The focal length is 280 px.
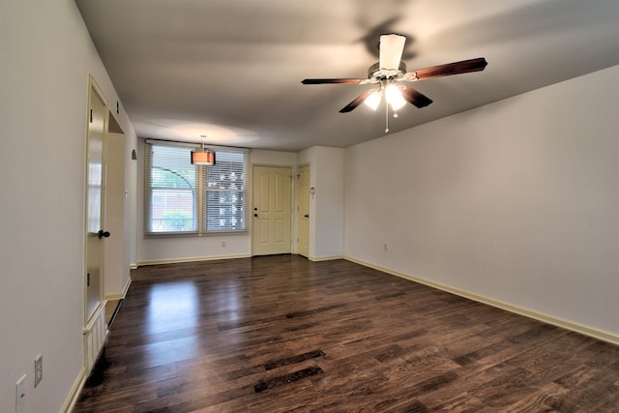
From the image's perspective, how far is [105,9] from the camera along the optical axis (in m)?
1.69

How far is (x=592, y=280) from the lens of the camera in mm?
2555

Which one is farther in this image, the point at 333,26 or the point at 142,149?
the point at 142,149

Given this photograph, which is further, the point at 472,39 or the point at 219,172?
the point at 219,172

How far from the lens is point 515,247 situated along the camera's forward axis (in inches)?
122

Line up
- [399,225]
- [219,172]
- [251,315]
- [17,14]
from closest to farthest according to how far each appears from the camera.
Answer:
[17,14], [251,315], [399,225], [219,172]

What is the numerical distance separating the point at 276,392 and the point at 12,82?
203 centimetres

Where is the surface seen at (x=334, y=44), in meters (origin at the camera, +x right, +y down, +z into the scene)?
(0.18, -1.20, 2.05)

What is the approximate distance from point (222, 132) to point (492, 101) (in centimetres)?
384

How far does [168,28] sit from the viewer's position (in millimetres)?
1874

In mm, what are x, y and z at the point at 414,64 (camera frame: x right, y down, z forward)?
(907, -1229, 2379)

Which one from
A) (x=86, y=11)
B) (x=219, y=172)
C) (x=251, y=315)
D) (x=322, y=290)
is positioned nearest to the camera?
(x=86, y=11)

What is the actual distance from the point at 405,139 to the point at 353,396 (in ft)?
12.4

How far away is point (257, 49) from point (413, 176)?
3107 mm

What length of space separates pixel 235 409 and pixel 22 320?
1.15 m

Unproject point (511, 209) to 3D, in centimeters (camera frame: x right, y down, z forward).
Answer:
(230, 3, 313)

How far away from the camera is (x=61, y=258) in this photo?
1.50m

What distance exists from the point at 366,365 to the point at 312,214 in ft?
12.6

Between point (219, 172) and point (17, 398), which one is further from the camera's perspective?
point (219, 172)

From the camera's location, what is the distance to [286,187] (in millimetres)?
6445

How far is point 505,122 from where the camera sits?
3.18 m

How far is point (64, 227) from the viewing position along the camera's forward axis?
1538 mm

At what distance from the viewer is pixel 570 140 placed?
2691 mm
